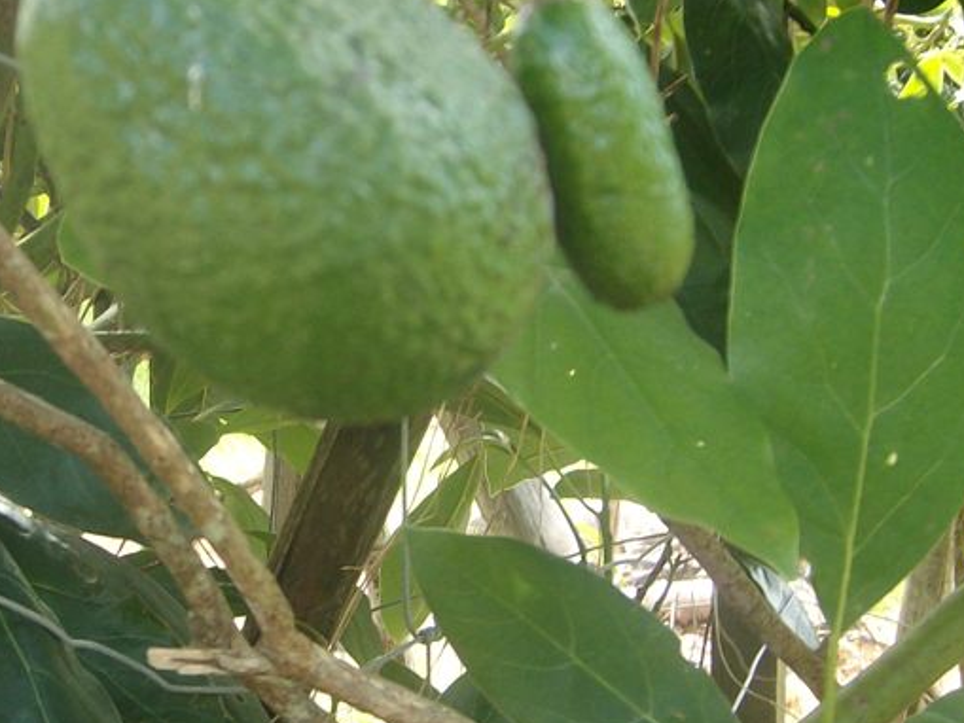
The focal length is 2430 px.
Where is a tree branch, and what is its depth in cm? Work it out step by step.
Pixel: (750, 604)
Edge pixels: (677, 521), (822, 689)
Size in pixels = sqrt((822 - 677)^2 + (689 - 521)^2) = 222 px
Physical size: about 6.5 cm
Distance from the camera = focal length * physical size / size in pixels = 2430 * 6.5 / 222 = 71.1 cm
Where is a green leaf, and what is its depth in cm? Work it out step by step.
Pixel: (870, 313)
Edge pixels: (858, 12), (875, 597)
Size in pixels = sqrt((875 - 858)^2 + (597 - 12)^2) = 585 px
Physical size: about 14.8 cm
Distance from the camera = focal length * physical size / size in pixels = 2430 * 14.8 / 585 = 61.5 cm
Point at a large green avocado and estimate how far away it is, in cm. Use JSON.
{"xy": [283, 163], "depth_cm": 43.2}
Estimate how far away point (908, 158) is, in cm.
60.8
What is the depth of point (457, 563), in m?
0.643
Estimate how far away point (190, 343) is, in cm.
44.2
